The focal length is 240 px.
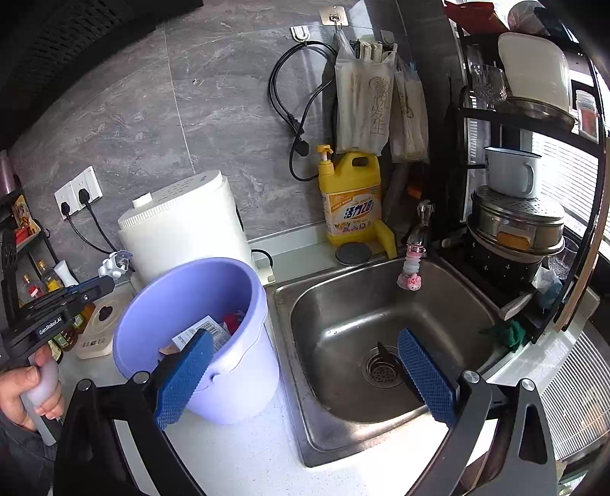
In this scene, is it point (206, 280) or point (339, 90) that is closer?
point (206, 280)

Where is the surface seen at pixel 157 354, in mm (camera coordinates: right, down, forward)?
(-207, 130, 263)

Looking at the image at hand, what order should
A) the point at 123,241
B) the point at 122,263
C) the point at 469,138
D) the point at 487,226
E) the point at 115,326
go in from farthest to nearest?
1. the point at 115,326
2. the point at 469,138
3. the point at 487,226
4. the point at 123,241
5. the point at 122,263

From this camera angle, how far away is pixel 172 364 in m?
0.074

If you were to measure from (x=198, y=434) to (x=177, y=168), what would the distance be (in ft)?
1.694

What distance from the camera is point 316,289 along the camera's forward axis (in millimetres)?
479

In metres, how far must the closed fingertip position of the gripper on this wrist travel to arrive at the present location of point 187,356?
0.068

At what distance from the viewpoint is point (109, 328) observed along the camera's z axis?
1.345 feet

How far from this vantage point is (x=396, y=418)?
0.230 meters

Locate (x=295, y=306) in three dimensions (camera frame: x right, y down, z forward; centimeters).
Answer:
(-1.7, 8.5, 44.2)

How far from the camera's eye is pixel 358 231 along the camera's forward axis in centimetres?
54.3

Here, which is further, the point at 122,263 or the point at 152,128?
the point at 152,128

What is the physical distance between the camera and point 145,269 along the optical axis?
0.302 meters

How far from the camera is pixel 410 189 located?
539 mm

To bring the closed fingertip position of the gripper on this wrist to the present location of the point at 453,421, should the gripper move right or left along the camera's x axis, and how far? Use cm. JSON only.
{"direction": "right", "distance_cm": 4.6}

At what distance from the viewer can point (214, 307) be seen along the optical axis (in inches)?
13.08

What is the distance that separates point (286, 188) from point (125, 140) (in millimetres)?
419

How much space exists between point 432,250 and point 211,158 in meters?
0.545

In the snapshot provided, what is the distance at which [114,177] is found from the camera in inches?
15.68

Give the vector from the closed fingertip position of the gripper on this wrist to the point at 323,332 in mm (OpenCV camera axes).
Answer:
(42, 128, 399)

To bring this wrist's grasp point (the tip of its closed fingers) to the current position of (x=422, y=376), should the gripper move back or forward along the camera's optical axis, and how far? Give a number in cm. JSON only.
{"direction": "back", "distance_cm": 5.1}

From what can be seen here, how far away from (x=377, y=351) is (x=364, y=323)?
3.20 inches

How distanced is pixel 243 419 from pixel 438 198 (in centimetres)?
57.6

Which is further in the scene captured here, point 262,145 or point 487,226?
point 262,145

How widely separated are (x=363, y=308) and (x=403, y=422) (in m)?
0.338

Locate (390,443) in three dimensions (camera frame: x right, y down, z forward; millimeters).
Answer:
(103, 218, 205)

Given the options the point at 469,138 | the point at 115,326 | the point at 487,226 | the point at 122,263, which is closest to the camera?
the point at 122,263
